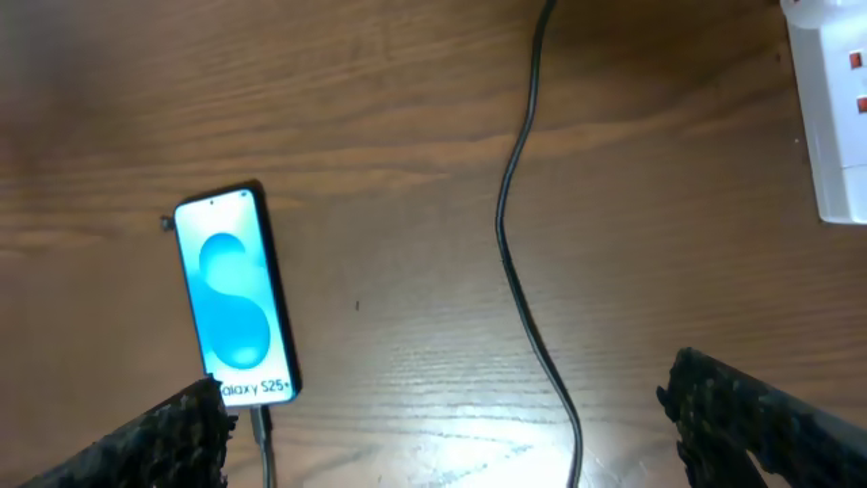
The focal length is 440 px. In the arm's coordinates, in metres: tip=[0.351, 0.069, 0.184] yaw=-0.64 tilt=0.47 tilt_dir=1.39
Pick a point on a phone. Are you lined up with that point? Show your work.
Phone: at (235, 315)
Spot straight below the gripper: (497, 294)
Gap right in the image: about -0.188 m
Gap up in the image: about -0.020 m
Image right, in the arm's axes = (cos(yaw), sin(yaw)) = (cos(-0.64), sin(-0.64)) = (0.802, -0.597)
Image up, in the arm's axes = (-sin(yaw), cos(yaw)) = (0.597, 0.802)
Move = gap right * image right + gap up * image up = -0.188 * (0.802, -0.597) + (-0.020) * (0.597, 0.802) = (-0.163, 0.096) m
Target = tip + move = (0.351, 0.069) + (-0.163, 0.096) = (0.188, 0.165) m
Length of the move = sqrt((-0.163)^2 + 0.096^2) = 0.189 m
Lined up (within 0.02 m)? 0.189 >= 0.02, so no
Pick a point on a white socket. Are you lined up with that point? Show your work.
White socket: at (828, 107)
Spot straight below the gripper: (497, 294)
Gap right in the image: about 0.167 m
Gap up in the image: about 0.102 m
Image right, in the arm's axes = (cos(yaw), sin(yaw)) = (cos(-0.64), sin(-0.64)) = (0.802, -0.597)
Image up, in the arm's axes = (-sin(yaw), cos(yaw)) = (0.597, 0.802)
Move = gap right * image right + gap up * image up = 0.167 * (0.802, -0.597) + 0.102 * (0.597, 0.802) = (0.195, -0.018) m
Target = tip + move = (0.351, 0.069) + (0.195, -0.018) = (0.546, 0.051) m
Length of the move = sqrt(0.195^2 + (-0.018)^2) = 0.196 m
Lined up (within 0.02 m)? 0.196 >= 0.02, so no
